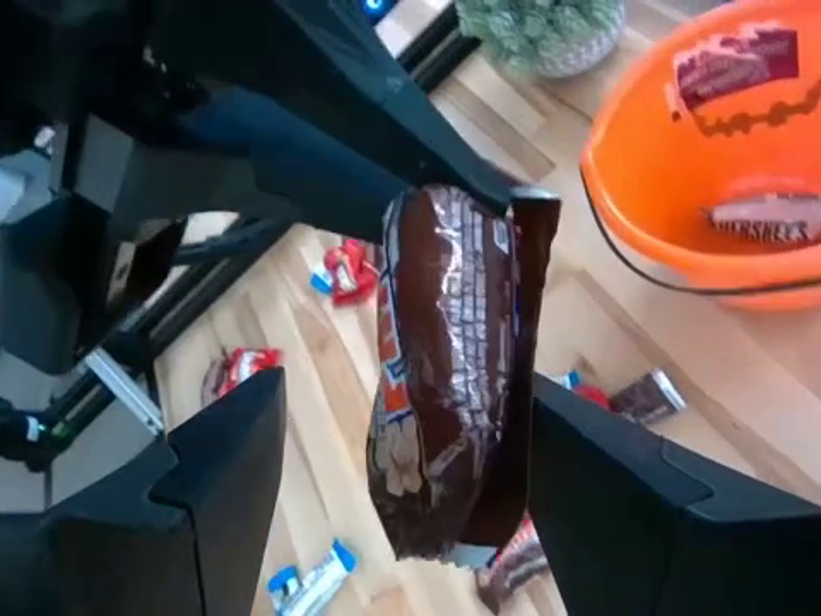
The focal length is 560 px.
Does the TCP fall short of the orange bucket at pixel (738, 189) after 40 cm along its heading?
Nope.
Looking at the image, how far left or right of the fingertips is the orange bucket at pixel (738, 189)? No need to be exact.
Right 25 cm.
